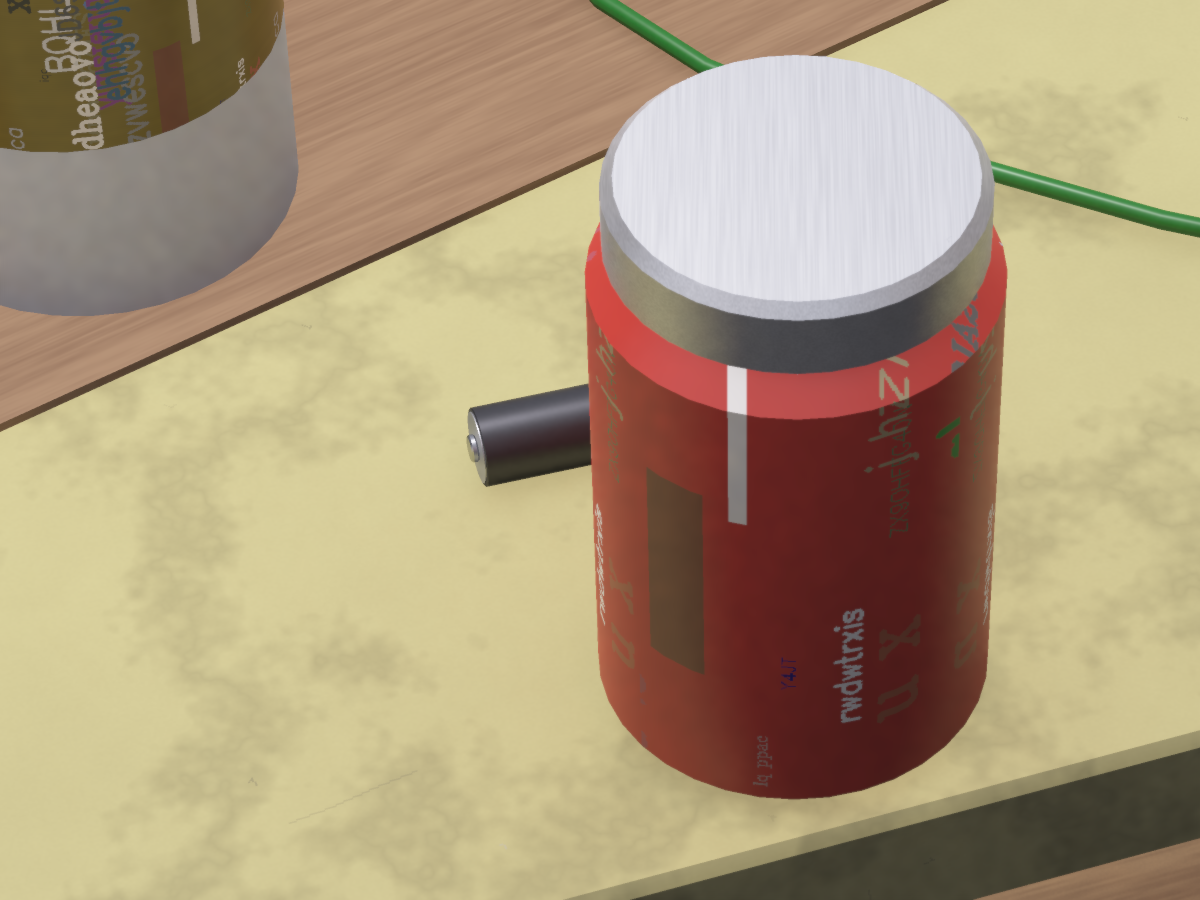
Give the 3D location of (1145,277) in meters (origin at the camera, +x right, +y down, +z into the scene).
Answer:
(0.100, -0.032, 0.863)

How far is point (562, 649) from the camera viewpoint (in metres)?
0.801

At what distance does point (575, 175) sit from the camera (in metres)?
0.887

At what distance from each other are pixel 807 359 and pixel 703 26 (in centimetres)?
22.4

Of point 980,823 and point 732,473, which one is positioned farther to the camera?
point 980,823

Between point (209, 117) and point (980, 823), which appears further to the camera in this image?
point (209, 117)

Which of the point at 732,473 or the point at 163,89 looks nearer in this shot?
the point at 732,473

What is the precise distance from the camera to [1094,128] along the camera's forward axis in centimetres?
89.3

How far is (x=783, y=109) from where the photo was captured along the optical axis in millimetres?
726

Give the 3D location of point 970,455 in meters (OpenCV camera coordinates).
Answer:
(0.058, 0.001, 0.731)

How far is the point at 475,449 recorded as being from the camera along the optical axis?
2.701 feet

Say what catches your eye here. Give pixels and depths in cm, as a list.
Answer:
- jar (794, 424): 70.7 cm

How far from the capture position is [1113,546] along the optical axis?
0.815 metres

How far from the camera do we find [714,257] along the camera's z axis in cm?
70.2

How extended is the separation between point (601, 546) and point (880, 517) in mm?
56

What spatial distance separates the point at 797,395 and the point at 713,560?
3.8 cm

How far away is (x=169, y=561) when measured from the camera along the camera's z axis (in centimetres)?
81.8

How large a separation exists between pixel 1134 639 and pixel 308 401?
0.156 metres
